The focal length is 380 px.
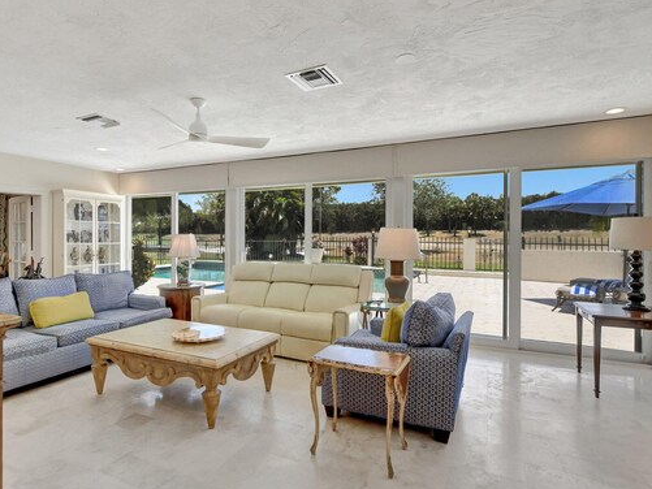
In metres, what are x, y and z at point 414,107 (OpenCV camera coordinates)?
(0.79, -1.24, 3.51)

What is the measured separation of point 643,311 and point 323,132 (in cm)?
338

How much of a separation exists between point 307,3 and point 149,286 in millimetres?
6123

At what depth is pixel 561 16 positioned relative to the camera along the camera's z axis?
2.11m

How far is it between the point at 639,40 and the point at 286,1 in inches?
83.7

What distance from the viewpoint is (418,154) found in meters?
4.72

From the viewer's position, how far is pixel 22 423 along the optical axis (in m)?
2.49

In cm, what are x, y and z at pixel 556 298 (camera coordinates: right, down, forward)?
(259, 61, 444)

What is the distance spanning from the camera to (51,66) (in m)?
2.55

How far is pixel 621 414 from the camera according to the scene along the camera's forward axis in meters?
2.86

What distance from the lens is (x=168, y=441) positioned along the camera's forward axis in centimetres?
233

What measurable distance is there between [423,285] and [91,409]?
378cm

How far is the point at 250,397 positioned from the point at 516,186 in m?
3.62

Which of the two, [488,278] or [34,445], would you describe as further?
[488,278]

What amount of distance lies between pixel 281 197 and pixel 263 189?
0.35m

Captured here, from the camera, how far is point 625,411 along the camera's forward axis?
2911 millimetres

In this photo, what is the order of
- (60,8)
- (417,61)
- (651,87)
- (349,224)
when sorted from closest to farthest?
1. (60,8)
2. (417,61)
3. (651,87)
4. (349,224)

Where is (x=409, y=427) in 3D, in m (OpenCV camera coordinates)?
(0.56, 1.25, 2.61)

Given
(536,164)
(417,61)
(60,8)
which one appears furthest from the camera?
(536,164)

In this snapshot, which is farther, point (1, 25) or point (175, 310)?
point (175, 310)

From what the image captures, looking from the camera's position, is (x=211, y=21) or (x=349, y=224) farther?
(x=349, y=224)

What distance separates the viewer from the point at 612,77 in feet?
9.65

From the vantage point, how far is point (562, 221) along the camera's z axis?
435 centimetres
